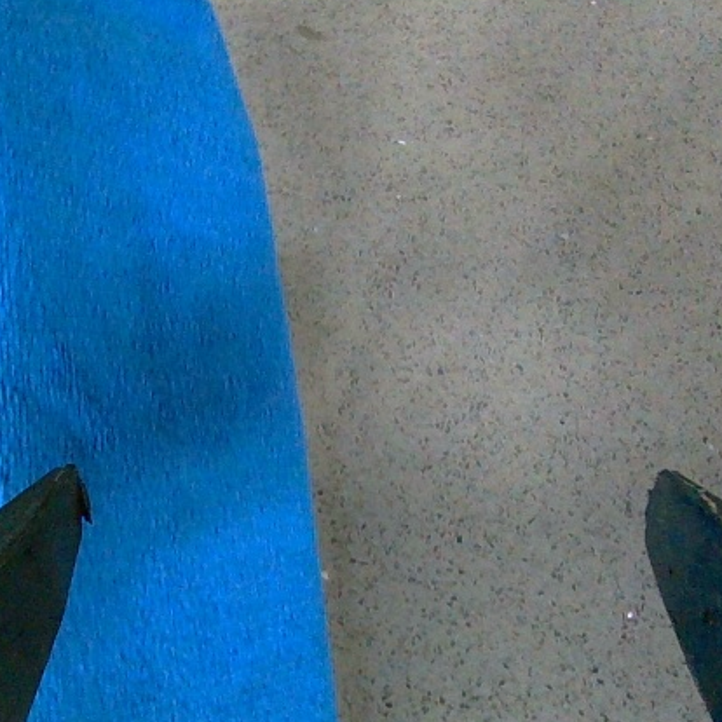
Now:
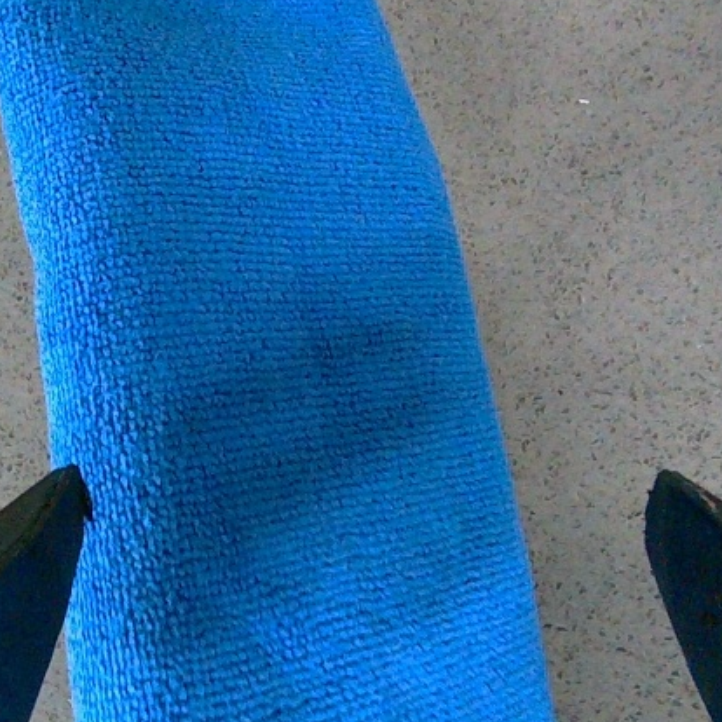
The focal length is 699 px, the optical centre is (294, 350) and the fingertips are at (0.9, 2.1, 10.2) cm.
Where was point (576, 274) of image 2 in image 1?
[388, 274]
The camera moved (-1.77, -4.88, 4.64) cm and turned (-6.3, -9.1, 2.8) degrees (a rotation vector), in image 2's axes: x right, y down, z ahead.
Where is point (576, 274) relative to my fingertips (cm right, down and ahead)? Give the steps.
Same point in image 1: (388, 274)
Lens distortion: small
Corrected for the turn = (388, 274) rotated by (6.3, 9.1, -2.8) degrees = (501, 183)
Disparity in y = 183 - 274 = -91 px
Pixels from centre = 183 - 350 = -167 px
Depth = (focal length × move down - pixels from centre × move ahead) / disparity = (699 × (-4.88) - (-167) × 4.64) / (-91) = (-3411.12 - (-774.88)) / (-91) = -2636.24 / (-91) = 29.0 cm
Right of the camera = (x - centre x) × depth / focal length = (576 - 294) × 29.0 / 699 = 11.7 cm
Down from the camera = (y - centre y) × depth / focal length = (274 - 350) × 29.0 / 699 = -3.2 cm
Offset = (right, down, depth) - fingertips = (11.7, -3.2, 29.0) - (0.9, 2.1, 10.2) = (10.8, -5.3, 18.8) cm
Between the fingers? no
